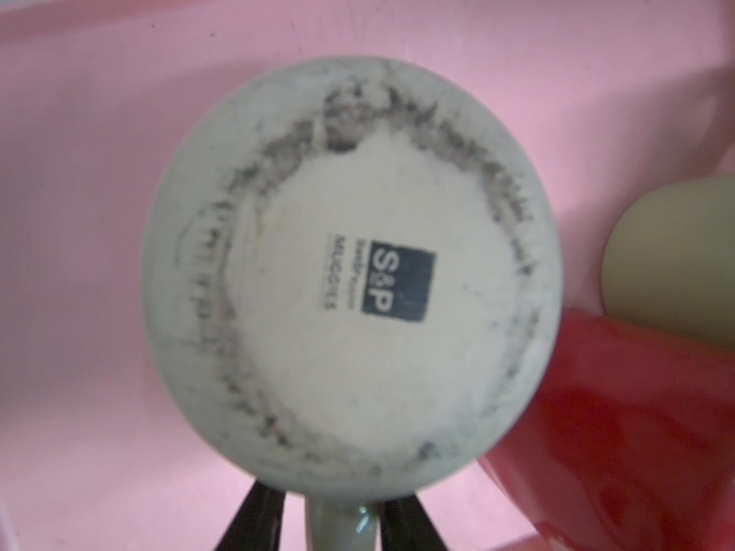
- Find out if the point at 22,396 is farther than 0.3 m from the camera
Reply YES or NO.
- NO.
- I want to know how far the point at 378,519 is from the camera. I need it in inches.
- Approx. 3.0 in.
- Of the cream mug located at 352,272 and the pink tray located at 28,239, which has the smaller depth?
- The cream mug.
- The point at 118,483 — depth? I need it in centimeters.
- Approx. 12.3 cm.
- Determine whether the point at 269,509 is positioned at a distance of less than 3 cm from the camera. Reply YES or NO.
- NO.
